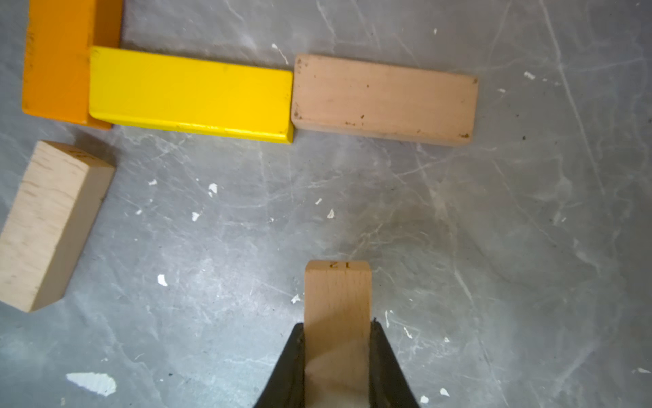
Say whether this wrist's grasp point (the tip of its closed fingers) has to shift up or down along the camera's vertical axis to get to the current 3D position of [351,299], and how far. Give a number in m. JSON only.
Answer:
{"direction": "up", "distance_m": 0.019}

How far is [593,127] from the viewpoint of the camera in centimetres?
13.5

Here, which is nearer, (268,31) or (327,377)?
(327,377)

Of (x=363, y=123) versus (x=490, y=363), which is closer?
(x=363, y=123)

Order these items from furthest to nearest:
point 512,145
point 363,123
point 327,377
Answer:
point 512,145, point 363,123, point 327,377

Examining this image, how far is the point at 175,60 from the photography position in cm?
10.7

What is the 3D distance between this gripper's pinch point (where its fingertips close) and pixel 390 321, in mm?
55

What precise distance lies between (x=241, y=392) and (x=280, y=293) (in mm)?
60

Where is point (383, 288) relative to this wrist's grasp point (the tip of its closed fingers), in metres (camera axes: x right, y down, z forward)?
(0.029, -0.005, 0.040)

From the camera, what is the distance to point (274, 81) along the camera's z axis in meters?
0.111

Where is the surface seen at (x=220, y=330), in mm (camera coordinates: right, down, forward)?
(-65, 67, 131)

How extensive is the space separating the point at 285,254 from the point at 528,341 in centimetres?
15.7

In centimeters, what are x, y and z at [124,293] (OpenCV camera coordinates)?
(-11.6, 4.5, 12.7)

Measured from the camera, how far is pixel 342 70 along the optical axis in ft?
0.366

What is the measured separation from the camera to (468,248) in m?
0.136

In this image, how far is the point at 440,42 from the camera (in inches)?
5.04

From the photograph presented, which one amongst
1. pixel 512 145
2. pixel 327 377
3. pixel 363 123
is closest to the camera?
pixel 327 377

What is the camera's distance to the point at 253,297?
131 mm

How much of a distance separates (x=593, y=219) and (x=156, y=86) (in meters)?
0.250

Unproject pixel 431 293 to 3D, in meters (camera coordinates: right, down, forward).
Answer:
(0.059, 0.049, 0.137)

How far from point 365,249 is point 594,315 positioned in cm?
15.2

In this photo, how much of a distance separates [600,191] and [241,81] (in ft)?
0.698

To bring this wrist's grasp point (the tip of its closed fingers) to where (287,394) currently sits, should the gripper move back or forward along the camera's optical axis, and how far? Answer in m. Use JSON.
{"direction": "back", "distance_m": 0.033}

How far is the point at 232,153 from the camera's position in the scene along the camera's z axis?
126 millimetres

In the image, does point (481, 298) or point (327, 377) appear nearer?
point (327, 377)

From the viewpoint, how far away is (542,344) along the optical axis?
143 mm

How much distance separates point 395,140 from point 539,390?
173 mm
